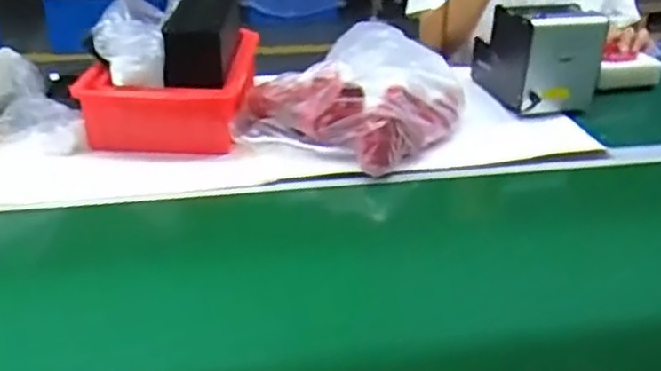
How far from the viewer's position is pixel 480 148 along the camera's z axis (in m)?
1.05

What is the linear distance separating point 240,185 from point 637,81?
2.465 ft

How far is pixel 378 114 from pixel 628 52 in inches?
22.17

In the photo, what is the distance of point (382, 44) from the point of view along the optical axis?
94.9cm

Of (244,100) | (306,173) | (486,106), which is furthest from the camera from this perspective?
(486,106)

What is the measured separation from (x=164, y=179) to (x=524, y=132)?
54.0 cm

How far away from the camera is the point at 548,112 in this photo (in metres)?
1.04

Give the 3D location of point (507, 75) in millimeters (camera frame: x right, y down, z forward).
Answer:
(274, -169, 1061)

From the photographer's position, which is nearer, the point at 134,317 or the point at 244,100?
the point at 244,100

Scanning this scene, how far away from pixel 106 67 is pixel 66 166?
19.8cm

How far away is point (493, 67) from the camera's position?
1.10 metres

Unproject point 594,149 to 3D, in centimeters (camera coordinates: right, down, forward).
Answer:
(36.4, -5.0, 94.6)

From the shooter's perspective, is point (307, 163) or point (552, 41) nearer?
point (307, 163)

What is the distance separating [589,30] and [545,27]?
0.230 feet

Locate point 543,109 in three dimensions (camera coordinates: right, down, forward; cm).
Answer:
(31.8, -11.4, 102.7)

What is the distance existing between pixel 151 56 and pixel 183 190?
0.19 metres

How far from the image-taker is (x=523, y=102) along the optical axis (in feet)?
3.37

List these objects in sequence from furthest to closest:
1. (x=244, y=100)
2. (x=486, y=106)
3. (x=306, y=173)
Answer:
(x=486, y=106), (x=244, y=100), (x=306, y=173)

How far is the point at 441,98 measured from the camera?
37.82 inches

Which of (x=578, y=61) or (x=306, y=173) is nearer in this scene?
(x=306, y=173)

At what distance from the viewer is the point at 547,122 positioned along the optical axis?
3.391 feet

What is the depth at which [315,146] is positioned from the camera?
0.89 meters

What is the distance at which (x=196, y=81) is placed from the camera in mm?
910
